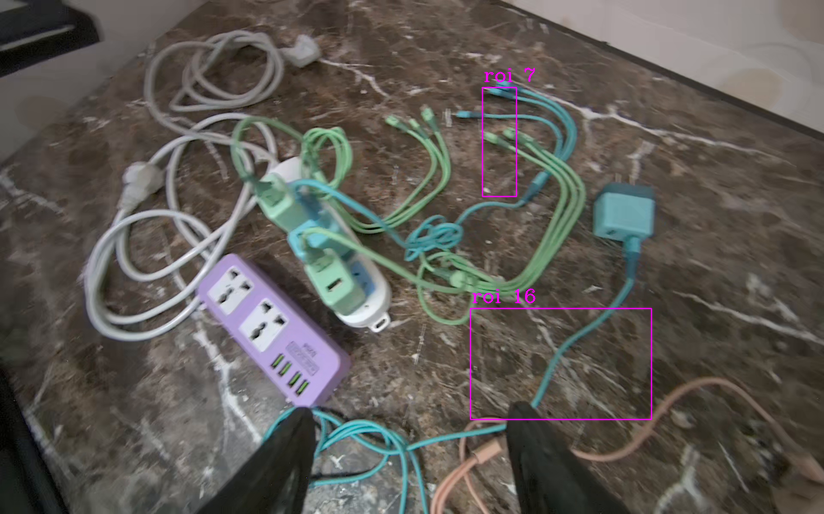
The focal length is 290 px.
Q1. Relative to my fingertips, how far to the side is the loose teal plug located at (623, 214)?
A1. Right: 19.5 centimetres.

